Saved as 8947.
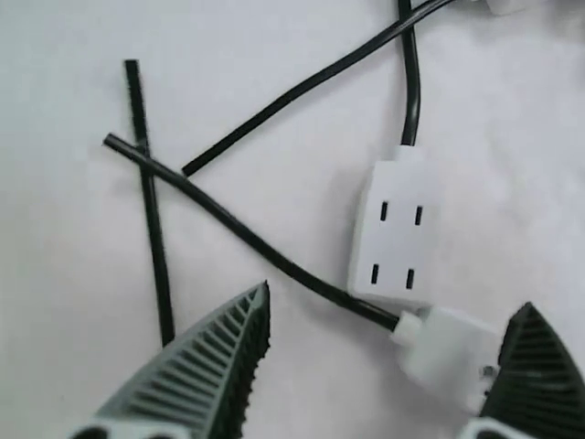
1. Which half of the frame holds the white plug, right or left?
right
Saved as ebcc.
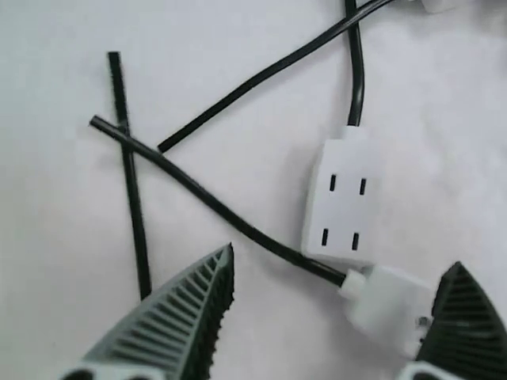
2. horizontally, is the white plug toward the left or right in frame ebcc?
right
